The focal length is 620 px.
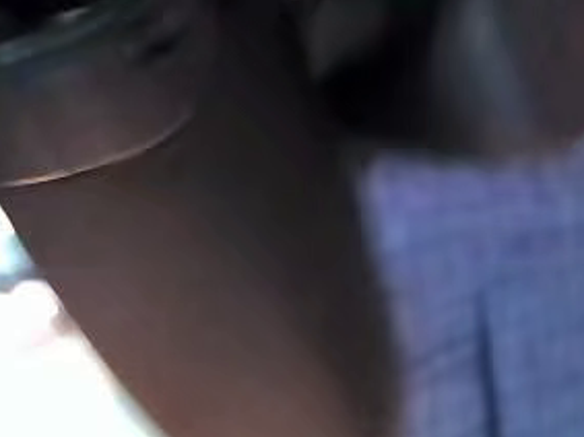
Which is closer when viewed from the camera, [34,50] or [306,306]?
[34,50]

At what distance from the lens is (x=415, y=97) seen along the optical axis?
0.079 meters

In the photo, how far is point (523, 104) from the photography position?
72 mm

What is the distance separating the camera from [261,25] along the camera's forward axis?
2.68 inches

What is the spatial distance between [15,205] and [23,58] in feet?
0.059

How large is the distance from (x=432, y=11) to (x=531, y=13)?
1.2cm

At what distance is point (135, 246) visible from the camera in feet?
0.247

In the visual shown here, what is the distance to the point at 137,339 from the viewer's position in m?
0.085

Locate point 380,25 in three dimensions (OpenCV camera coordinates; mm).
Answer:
(12, -27, 84)

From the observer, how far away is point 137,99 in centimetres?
6.1

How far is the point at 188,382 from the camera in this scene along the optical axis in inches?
3.53

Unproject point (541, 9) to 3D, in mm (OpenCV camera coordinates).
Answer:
(30, -25, 69)

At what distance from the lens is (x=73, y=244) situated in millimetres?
74

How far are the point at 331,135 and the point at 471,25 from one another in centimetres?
2.4

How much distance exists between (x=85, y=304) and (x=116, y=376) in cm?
1.2

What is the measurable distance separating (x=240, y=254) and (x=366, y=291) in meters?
0.023

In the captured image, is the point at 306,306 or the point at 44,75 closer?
the point at 44,75

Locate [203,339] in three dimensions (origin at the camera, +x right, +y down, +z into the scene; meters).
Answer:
(-0.011, 0.015, 0.086)

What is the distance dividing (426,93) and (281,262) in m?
0.029

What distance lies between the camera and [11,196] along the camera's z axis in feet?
0.221
